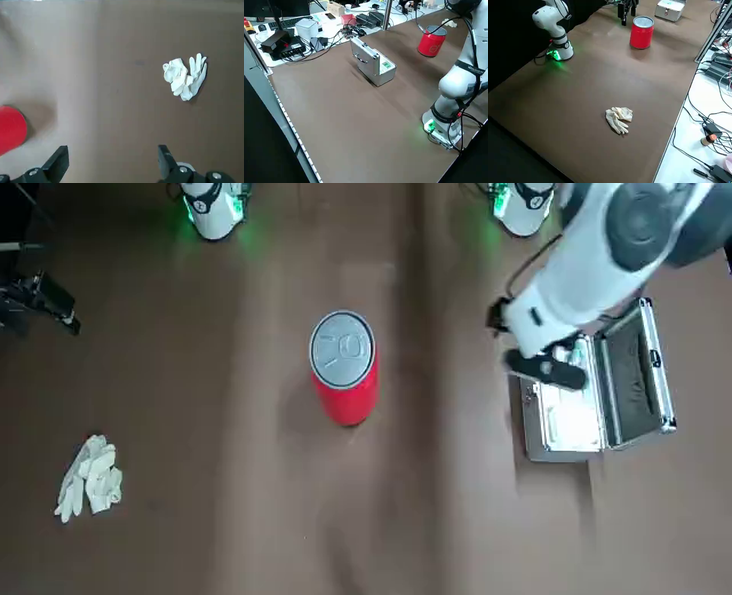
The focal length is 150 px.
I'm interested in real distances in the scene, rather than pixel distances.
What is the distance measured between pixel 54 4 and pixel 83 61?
261 mm

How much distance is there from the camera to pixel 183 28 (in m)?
0.606

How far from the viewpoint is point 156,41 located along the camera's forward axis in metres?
0.610

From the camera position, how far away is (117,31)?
61.3 cm

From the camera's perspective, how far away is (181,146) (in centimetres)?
61.6

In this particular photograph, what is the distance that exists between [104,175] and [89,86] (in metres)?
0.375

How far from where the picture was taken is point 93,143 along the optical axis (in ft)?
2.052

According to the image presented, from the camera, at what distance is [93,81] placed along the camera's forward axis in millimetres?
620

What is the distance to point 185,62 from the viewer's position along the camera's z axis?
24.04 inches

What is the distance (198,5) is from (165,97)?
385mm

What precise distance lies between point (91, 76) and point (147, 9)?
35.4 cm

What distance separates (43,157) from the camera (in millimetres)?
633

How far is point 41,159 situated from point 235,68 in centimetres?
88.3

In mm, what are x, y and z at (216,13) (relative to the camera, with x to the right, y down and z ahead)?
(374, -311, 601)

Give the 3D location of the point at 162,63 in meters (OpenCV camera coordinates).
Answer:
(0.160, -0.111, 0.613)

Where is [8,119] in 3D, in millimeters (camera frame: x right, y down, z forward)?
(-409, 102, 545)

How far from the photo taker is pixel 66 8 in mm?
617

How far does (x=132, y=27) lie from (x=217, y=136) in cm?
56.1
